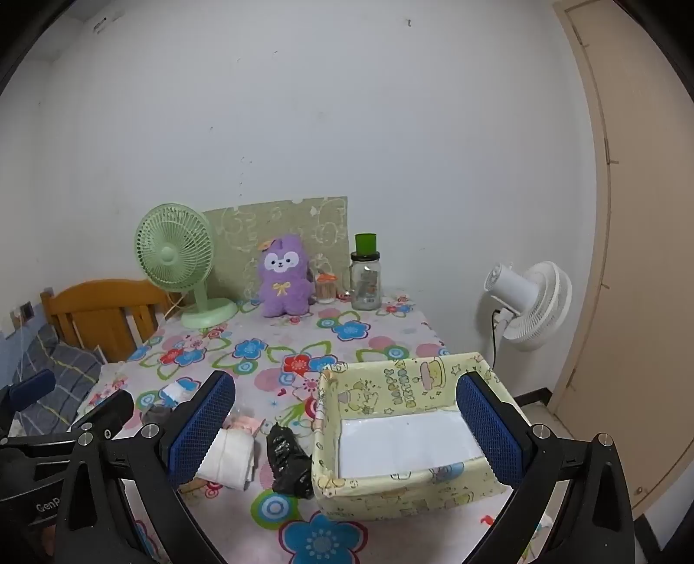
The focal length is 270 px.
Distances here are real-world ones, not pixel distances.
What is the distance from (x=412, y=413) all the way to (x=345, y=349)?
0.719 ft

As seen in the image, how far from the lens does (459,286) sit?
83.4 centimetres

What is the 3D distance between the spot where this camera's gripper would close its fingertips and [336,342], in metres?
0.417

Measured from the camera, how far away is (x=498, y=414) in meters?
0.074

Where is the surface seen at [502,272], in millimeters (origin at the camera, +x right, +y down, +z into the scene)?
(441, -70, 657)

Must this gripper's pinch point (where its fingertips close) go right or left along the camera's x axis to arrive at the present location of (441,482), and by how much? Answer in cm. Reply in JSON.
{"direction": "right", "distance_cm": 7.5}

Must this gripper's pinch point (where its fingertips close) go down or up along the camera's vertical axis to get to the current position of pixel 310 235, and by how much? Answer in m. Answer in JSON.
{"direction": "up", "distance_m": 0.213}

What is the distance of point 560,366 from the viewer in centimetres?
100.4

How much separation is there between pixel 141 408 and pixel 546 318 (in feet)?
3.050

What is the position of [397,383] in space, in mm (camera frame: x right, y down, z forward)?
(63, 104, 307)

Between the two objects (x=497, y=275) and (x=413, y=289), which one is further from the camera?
(x=413, y=289)

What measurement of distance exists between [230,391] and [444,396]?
294 mm

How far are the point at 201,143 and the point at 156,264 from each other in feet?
1.304

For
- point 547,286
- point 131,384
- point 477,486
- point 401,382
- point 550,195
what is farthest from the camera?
point 550,195

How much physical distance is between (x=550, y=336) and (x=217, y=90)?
1.194m

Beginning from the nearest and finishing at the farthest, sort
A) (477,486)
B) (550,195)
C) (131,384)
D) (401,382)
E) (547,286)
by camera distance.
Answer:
(477,486), (401,382), (131,384), (547,286), (550,195)

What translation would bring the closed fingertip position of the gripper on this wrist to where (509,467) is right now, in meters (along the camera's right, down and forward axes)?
(0.050, 0.017, -0.070)

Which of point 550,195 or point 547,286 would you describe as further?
point 550,195

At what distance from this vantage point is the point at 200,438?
70 mm

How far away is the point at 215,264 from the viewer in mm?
756

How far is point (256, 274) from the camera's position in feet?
2.557

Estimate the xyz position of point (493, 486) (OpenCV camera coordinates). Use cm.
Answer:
(14.7, 18.8, 18.4)

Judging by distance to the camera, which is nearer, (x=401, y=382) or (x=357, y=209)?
(x=401, y=382)

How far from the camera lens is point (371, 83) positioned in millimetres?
590

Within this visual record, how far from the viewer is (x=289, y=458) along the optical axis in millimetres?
246

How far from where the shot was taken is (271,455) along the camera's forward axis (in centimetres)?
26.4

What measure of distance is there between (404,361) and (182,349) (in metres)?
0.496
